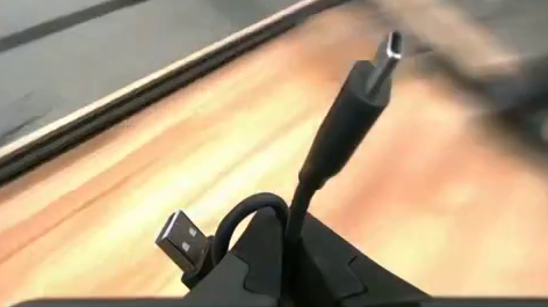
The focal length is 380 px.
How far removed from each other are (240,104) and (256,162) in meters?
0.092

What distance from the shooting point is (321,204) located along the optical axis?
0.467 meters

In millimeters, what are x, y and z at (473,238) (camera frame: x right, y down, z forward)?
(267, 114, 518)

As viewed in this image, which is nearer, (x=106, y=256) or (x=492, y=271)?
(x=106, y=256)

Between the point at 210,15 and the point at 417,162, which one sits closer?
the point at 417,162

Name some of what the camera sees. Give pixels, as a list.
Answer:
- short black USB cable (323, 169)

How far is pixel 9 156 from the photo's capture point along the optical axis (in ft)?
1.180

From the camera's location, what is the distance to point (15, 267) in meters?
0.321

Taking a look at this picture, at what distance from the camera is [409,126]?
0.599 m

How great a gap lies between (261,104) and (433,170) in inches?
10.62

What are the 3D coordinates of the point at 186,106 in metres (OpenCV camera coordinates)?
(-0.114, -0.061, 0.481)

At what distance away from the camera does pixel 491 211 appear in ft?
1.828

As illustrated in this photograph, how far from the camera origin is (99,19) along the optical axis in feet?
5.307

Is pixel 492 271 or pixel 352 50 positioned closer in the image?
pixel 492 271

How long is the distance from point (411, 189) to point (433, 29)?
0.409 metres

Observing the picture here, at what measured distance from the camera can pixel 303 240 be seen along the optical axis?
83 millimetres

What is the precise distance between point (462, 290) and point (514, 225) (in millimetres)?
160

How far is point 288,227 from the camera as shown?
0.088 m
